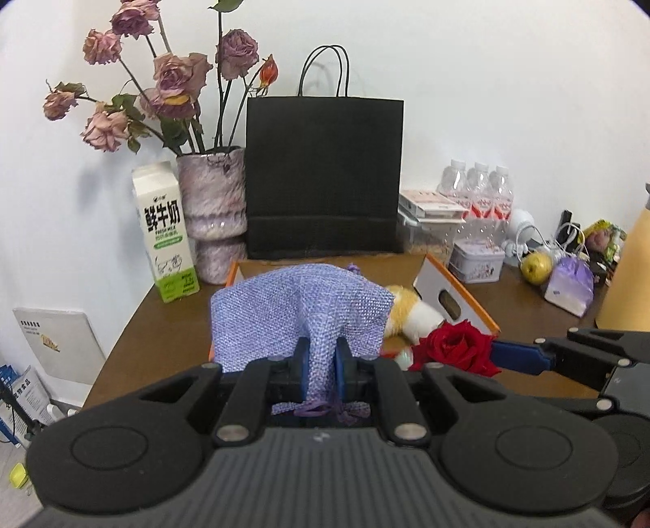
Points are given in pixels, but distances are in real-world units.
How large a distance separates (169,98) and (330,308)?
34.7 centimetres

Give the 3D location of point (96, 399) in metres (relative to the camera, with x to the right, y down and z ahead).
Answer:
(-0.290, 0.166, 0.282)

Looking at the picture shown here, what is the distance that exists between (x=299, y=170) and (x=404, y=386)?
1.436 ft

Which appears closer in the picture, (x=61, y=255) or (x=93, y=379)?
(x=61, y=255)

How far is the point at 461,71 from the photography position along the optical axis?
19.13 inches

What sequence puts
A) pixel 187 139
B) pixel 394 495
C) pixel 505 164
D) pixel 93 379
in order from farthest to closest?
pixel 93 379 > pixel 505 164 > pixel 187 139 > pixel 394 495

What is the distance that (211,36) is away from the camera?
0.422 meters

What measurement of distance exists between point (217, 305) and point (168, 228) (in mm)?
313

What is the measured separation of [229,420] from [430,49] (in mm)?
670

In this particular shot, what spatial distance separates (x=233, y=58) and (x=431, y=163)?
1.454 feet

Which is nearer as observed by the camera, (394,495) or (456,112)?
(394,495)

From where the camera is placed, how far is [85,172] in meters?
0.509

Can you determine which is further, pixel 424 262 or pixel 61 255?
pixel 61 255

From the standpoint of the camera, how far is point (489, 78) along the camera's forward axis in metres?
0.492

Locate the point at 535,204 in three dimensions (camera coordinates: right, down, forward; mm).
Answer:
(557, -173, 640)

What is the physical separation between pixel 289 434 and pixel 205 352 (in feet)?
1.203

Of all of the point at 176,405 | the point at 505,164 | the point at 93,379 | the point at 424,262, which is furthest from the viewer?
the point at 93,379

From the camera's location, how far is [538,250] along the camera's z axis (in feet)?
1.998

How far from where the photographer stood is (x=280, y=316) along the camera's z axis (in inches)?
6.81

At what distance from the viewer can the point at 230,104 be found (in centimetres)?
49.2

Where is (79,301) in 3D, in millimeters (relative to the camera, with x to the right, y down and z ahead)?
(-697, 89, 660)

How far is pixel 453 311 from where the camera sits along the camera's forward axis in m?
0.413

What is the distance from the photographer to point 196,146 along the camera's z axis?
0.447 m
